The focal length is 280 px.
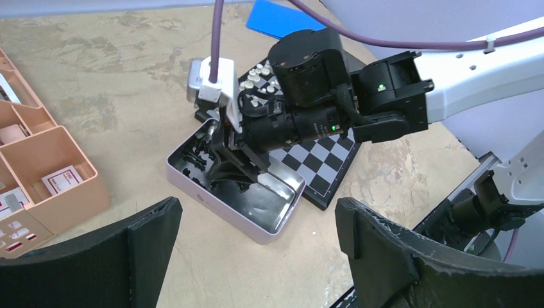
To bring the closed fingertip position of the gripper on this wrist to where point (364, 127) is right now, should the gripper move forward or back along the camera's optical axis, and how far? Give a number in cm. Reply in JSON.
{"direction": "forward", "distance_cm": 13.2}

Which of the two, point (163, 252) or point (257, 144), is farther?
point (257, 144)

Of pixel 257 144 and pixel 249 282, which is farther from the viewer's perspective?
pixel 249 282

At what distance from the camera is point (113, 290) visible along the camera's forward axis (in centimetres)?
8.6

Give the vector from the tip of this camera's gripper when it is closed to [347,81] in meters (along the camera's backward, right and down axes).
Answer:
(-0.116, 0.076, -0.097)

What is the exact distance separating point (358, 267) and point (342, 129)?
207 mm

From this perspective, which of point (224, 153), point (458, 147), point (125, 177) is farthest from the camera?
point (458, 147)

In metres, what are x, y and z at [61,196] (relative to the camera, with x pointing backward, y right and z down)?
(-0.288, -0.227, 0.042)

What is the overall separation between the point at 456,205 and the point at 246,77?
1.621 feet

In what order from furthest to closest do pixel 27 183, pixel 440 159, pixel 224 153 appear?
pixel 440 159 > pixel 27 183 > pixel 224 153

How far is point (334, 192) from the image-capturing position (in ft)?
1.596

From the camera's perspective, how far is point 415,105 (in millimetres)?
266

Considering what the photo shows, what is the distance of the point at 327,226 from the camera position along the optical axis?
1.521 feet

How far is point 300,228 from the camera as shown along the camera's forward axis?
448mm

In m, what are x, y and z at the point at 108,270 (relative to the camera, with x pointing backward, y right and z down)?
(-0.082, -0.051, 0.034)

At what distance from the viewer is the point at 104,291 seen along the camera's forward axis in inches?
3.18

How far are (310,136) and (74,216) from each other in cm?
30.1

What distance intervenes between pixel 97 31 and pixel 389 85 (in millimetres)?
562

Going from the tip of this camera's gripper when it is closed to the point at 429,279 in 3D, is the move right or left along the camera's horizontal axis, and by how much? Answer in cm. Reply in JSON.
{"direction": "right", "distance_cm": 4.5}

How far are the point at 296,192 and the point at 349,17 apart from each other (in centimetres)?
71.5

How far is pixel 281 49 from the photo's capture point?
261 mm

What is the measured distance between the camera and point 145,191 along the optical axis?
401mm

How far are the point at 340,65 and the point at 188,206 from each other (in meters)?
0.293

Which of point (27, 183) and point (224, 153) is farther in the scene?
point (27, 183)

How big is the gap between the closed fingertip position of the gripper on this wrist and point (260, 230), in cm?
24.1

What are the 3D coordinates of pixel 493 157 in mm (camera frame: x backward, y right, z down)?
(-718, 571, 2)

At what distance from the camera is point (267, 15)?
75.0 cm
